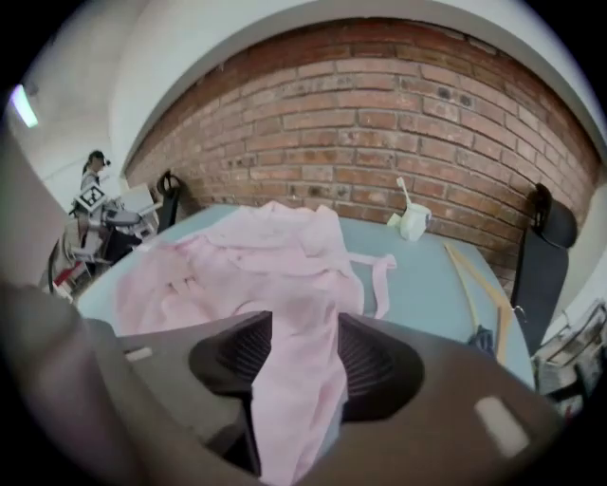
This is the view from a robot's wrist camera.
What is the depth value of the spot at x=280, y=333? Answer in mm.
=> 172mm.
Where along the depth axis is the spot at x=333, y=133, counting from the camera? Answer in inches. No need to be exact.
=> 14in.
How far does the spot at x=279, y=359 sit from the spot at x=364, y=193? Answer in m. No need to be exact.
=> 0.47m.
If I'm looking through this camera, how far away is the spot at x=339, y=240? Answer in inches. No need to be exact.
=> 14in.
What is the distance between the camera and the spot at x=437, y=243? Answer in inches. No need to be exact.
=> 14in.
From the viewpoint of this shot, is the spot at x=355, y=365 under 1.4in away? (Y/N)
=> N.
